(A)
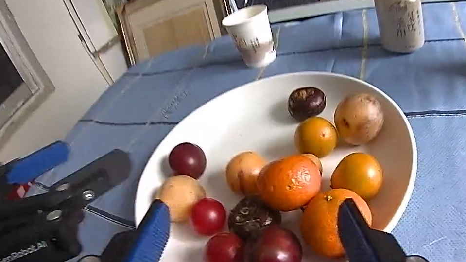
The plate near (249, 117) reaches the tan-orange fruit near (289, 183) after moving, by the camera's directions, 3 centimeters to the right, 5 centimeters down and 15 centimeters back.
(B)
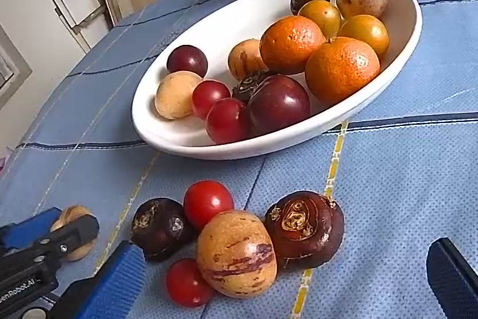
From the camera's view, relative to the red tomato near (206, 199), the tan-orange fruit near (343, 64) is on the right.
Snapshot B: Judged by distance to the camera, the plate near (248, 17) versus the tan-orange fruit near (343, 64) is farther.
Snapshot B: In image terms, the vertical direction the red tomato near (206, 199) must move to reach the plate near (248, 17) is up.
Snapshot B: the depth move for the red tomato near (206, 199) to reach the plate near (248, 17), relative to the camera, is farther
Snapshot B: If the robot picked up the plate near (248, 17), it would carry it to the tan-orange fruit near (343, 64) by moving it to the right in the frame.
